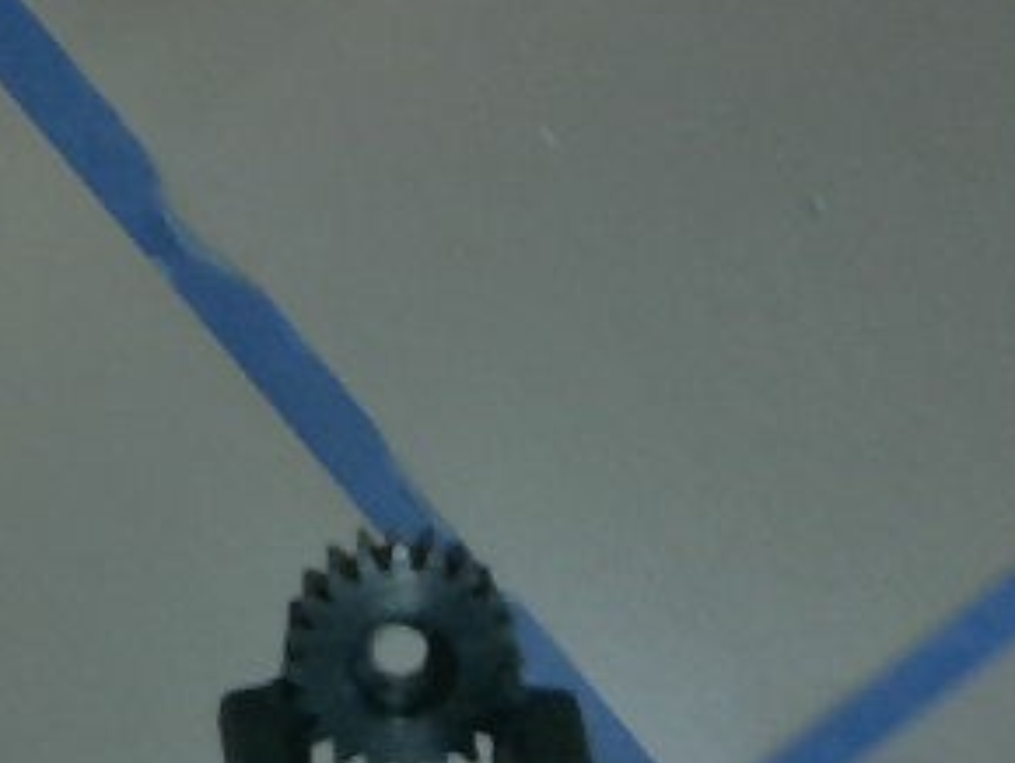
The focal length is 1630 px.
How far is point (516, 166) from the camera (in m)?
0.236
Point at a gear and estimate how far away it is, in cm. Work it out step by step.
Location: (400, 663)
Opposite edges: (285, 658), (516, 658)
Size in pixels = 516 - 285 = 231 px
True size: about 2.1 cm
Distance from the camera = focal length * true size / size in pixels = 1630 * 2.1 / 231 = 14.8 cm
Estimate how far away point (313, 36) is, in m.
0.232
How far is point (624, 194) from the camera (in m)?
0.237
